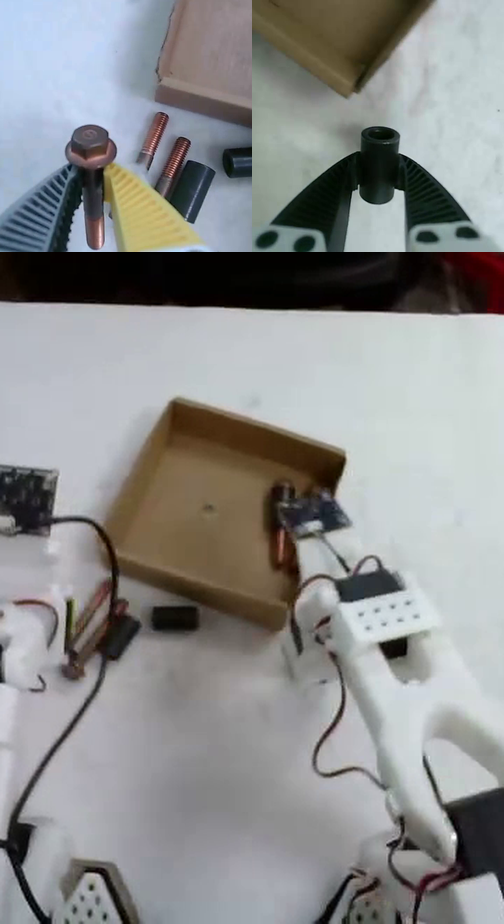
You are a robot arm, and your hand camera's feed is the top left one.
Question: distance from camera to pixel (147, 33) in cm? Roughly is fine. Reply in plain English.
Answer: The camera is 20 centimetres from pixel (147, 33).

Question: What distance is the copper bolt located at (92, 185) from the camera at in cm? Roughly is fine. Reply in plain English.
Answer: I'd say 12 centimetres.

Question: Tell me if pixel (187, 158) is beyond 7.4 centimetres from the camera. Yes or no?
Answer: yes

